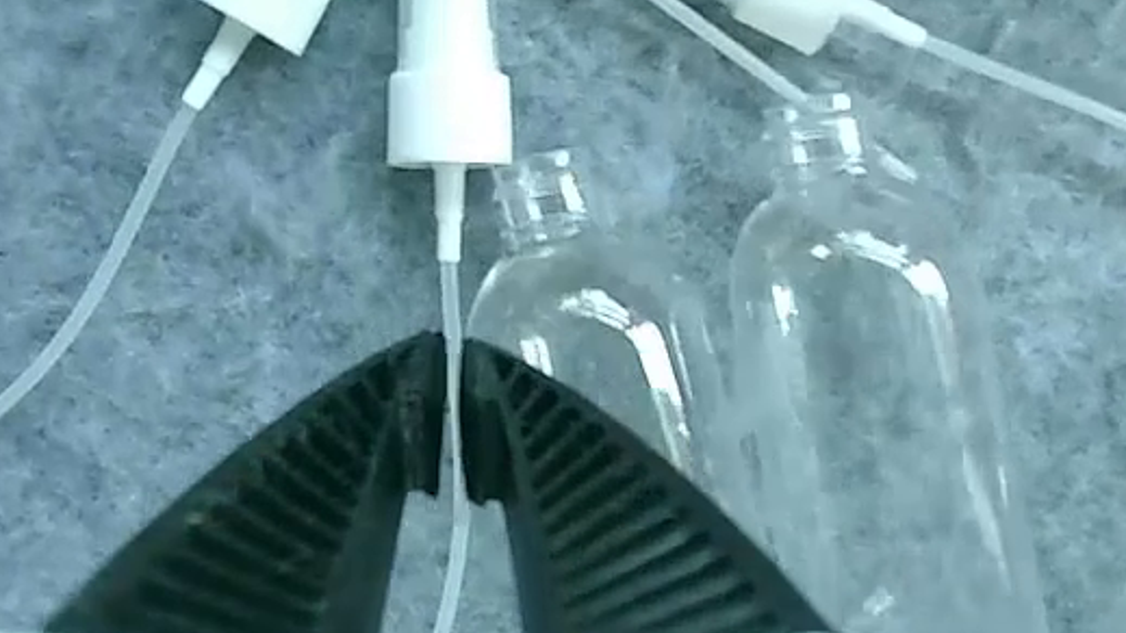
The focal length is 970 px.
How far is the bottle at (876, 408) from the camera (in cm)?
19.1
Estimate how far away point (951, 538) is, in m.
0.190
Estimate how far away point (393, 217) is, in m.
0.186
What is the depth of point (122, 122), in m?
0.184
